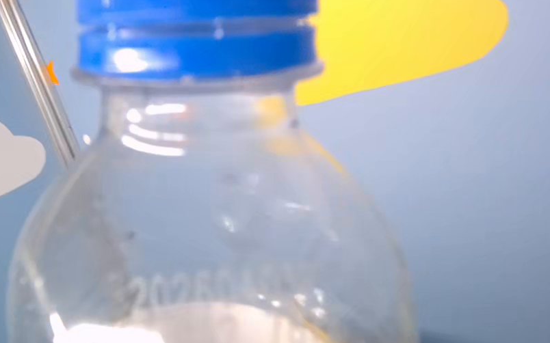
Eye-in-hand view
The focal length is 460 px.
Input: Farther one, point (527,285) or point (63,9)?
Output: Point (63,9) is further.
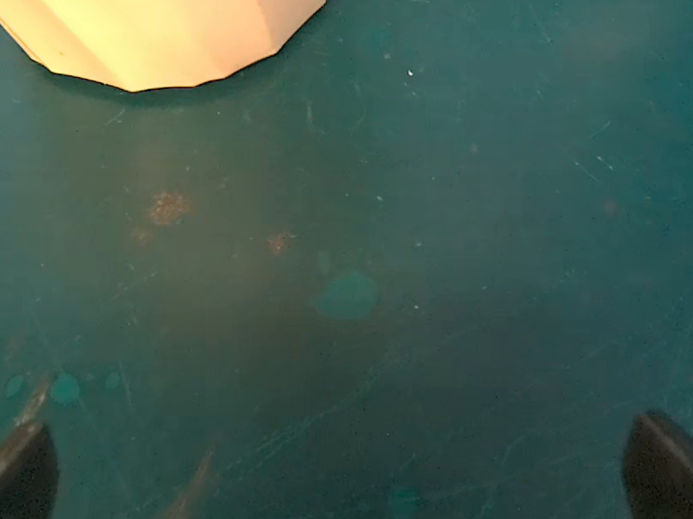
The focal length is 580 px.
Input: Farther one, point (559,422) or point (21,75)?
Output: Point (21,75) is further.
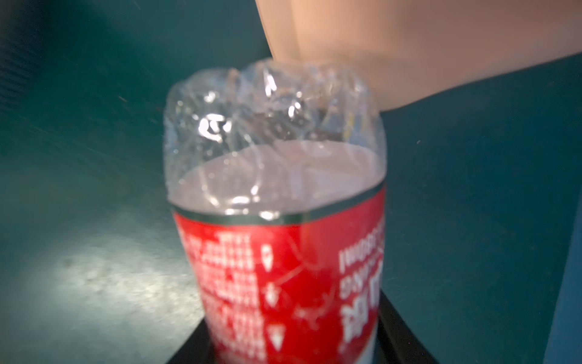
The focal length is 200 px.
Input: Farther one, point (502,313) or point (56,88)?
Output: Point (502,313) is further.
